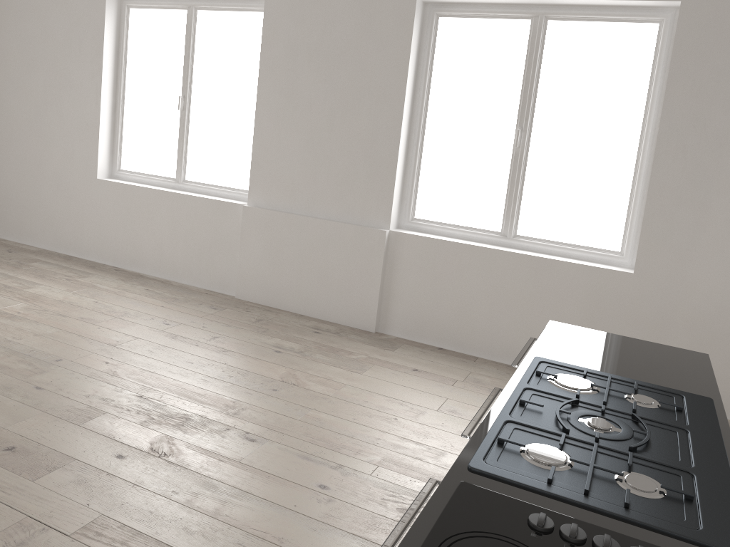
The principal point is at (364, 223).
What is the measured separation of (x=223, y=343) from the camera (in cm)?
439

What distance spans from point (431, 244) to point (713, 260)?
1887 mm

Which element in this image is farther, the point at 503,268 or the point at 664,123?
the point at 503,268

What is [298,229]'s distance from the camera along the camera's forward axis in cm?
521

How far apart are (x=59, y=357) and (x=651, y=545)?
362 centimetres

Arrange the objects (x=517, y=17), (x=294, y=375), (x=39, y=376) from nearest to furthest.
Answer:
(x=39, y=376)
(x=294, y=375)
(x=517, y=17)

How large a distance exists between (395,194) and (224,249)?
5.61 feet

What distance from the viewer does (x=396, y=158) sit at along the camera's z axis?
487 centimetres

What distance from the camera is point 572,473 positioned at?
1.34 metres

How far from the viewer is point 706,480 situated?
53.7 inches

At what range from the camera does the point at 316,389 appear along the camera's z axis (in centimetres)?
380

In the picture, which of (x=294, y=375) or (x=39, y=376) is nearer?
(x=39, y=376)

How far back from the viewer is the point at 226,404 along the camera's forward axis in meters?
3.47

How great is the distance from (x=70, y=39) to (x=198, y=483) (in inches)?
199

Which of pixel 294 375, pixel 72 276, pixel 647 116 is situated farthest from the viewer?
pixel 72 276

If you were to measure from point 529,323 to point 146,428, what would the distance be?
270 cm

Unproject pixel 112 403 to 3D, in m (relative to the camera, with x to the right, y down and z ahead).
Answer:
(-1.33, 0.95, 3.33)

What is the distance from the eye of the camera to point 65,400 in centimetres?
330

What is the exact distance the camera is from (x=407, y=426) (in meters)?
3.44

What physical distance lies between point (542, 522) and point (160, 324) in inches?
156

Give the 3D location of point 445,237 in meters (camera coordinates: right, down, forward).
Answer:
(0.62, 0.11, 4.88)

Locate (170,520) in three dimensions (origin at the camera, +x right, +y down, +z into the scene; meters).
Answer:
(-0.75, 1.15, 2.43)

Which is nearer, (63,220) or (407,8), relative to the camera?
(407,8)
